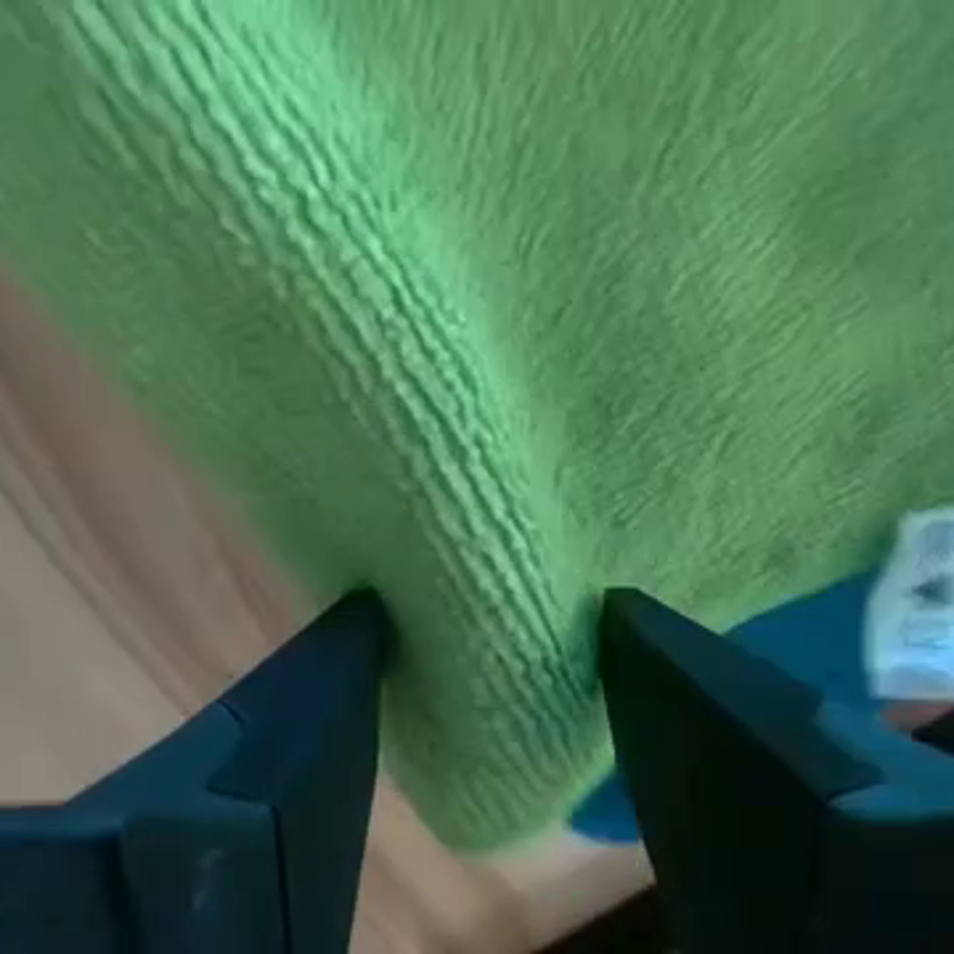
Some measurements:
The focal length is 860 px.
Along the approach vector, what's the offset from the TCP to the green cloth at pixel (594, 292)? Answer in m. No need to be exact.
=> About 0.08 m.
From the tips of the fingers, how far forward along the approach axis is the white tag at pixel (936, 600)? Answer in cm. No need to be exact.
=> About 8 cm.
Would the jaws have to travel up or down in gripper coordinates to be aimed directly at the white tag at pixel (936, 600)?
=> Down.
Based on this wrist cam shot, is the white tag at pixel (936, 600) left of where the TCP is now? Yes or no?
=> No.
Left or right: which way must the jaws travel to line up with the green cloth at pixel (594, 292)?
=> Right.
